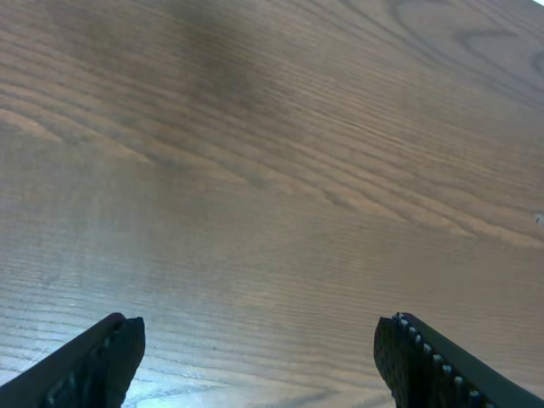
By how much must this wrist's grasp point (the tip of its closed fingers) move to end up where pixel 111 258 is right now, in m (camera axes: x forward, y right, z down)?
(0.204, -0.129, 0.012)

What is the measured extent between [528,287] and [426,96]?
0.272m

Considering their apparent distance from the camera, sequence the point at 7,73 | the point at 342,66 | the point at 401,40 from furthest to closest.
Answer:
the point at 401,40, the point at 342,66, the point at 7,73

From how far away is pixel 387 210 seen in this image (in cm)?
40.1

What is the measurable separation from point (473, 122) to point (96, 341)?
49.5 centimetres

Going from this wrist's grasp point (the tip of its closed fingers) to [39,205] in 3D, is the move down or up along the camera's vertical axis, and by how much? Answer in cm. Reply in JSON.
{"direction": "up", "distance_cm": 3.2}

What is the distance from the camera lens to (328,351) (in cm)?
36.1

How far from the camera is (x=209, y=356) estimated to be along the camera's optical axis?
12.62 inches

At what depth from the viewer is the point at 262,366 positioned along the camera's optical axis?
0.336 m

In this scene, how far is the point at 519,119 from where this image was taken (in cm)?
49.0

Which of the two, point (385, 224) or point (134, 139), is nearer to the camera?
point (134, 139)

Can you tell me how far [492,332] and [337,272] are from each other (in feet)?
0.728

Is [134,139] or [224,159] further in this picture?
[224,159]

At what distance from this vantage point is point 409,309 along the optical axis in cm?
40.0

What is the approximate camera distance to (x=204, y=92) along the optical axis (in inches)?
13.42

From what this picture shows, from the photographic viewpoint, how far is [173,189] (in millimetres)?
323

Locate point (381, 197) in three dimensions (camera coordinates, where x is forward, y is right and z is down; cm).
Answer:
(40.0, 11.7, -0.7)

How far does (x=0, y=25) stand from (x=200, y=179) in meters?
0.200

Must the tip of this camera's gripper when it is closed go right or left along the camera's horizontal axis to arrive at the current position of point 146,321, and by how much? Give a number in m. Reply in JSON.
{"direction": "left", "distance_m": 0.102}

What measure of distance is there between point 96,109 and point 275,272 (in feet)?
0.703

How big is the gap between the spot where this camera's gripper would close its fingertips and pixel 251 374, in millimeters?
267

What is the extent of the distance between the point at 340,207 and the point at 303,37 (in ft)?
0.594

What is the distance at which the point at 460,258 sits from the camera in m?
0.431

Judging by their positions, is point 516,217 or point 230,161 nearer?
point 230,161

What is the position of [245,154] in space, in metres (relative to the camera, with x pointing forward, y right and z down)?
(0.349, -0.026, -0.047)

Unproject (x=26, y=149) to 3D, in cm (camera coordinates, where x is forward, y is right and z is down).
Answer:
(28.4, -19.4, -4.4)

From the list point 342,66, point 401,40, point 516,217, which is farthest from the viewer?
point 516,217
